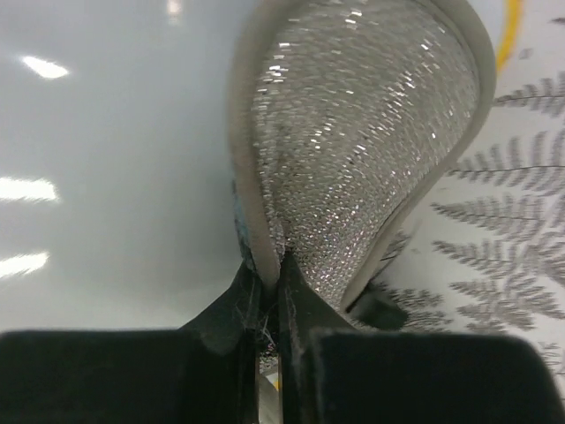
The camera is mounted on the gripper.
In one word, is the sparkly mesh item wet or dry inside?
Unknown
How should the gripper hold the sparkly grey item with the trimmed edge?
Pinch it firmly; it looks soft.
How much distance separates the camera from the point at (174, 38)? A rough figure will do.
9 inches
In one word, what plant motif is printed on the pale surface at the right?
Ferns
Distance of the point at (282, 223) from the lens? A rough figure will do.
5 inches
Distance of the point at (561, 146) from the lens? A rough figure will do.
6 inches
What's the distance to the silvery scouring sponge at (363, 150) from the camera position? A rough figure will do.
5 inches
